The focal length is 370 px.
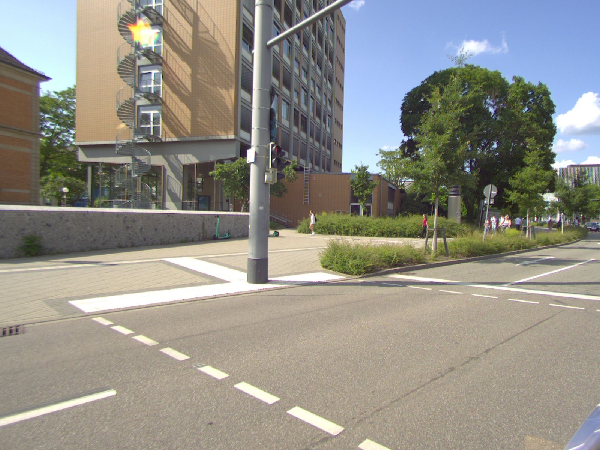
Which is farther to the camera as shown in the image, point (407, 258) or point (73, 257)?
point (407, 258)

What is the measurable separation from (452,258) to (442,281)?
5.04m

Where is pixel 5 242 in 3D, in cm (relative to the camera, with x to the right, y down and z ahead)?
(-820, 45, 1064)

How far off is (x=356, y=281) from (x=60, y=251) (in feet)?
30.6

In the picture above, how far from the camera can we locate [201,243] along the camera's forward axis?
1604 centimetres

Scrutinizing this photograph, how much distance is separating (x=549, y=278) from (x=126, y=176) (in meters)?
35.9

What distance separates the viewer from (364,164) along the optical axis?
27.8 metres

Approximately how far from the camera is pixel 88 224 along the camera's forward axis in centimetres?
1273

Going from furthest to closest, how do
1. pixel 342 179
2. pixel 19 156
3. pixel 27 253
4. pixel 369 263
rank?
pixel 342 179
pixel 19 156
pixel 27 253
pixel 369 263

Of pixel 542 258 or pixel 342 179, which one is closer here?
pixel 542 258

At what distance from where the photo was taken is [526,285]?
860cm

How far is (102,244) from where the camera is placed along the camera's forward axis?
13.2 meters

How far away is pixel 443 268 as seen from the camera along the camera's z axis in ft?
37.9

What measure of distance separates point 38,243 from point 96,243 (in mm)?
1997

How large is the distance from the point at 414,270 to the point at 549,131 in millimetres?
34562

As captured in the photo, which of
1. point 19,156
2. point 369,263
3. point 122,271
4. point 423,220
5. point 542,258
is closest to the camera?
point 122,271

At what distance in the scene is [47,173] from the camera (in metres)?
71.2

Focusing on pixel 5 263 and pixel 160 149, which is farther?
pixel 160 149

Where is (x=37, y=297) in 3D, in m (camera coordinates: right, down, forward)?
(-4.71, 1.26, 6.85)

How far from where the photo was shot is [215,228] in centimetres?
1839

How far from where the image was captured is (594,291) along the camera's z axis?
302 inches

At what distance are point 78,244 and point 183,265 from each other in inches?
174

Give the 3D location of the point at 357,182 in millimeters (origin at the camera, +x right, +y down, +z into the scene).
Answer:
(4426, -3155, 28472)
